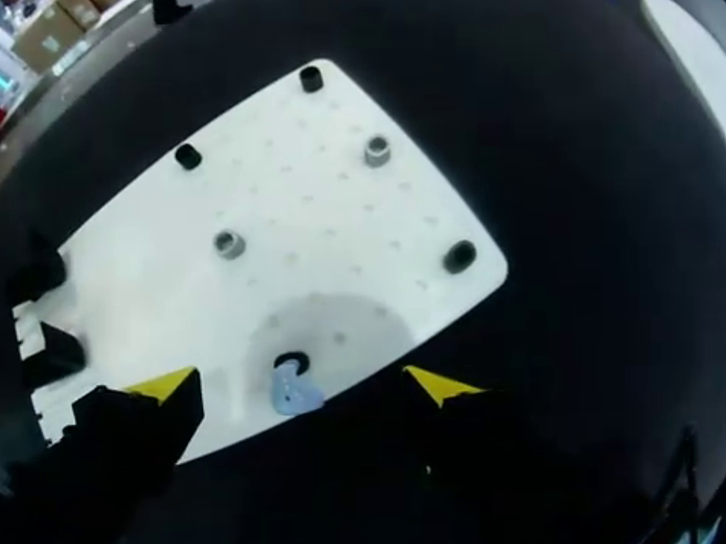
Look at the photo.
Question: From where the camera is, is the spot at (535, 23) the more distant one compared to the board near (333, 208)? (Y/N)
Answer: Y

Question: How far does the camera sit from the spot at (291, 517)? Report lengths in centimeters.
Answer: Around 11.5 centimeters

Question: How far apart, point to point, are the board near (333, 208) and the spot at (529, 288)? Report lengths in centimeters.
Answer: Around 9.6 centimeters

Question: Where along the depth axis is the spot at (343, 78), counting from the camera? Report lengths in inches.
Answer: Around 6.2 inches

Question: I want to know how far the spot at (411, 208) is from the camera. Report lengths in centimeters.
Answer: Around 13.8 centimeters

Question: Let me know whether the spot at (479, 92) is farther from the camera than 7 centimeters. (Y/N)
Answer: Y

